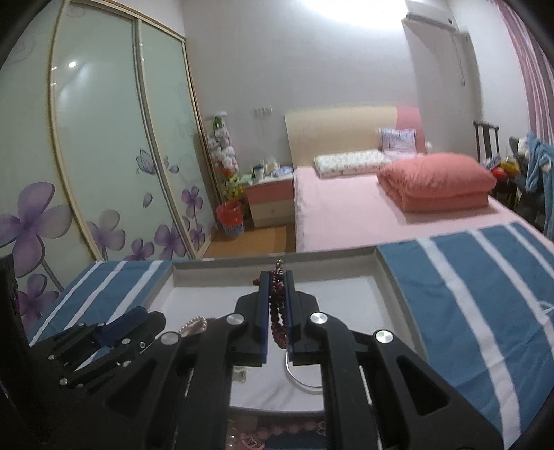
point x=282, y=136 depth value ... 203 cm
point x=309, y=128 depth (from camera) ... 191 cm
viewer distance to point x=191, y=125 ... 184 cm
sensor-to-point x=376, y=102 distance ... 175 cm
point x=393, y=129 z-depth ... 178 cm
point x=183, y=321 vs point x=250, y=252 nearer camera ... point x=183, y=321
